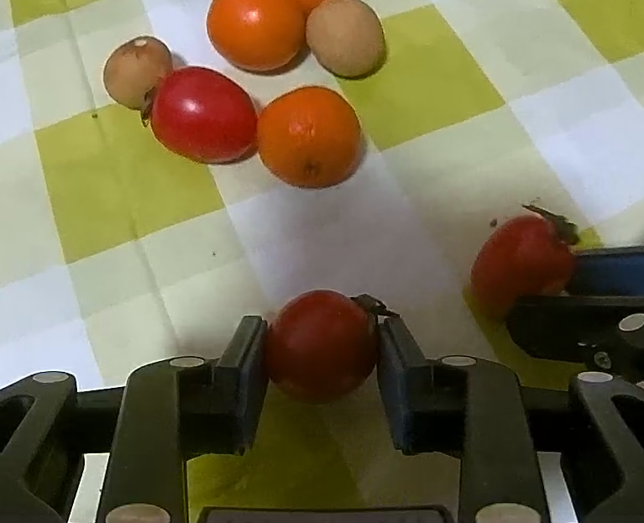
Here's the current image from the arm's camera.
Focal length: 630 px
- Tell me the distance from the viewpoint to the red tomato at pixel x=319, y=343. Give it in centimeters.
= 13.9
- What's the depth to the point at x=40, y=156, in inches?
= 7.9
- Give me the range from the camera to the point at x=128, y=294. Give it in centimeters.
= 18.5
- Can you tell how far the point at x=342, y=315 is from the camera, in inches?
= 5.6
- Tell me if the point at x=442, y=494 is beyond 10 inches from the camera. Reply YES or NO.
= NO
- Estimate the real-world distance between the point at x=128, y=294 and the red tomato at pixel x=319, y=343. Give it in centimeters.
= 7.4
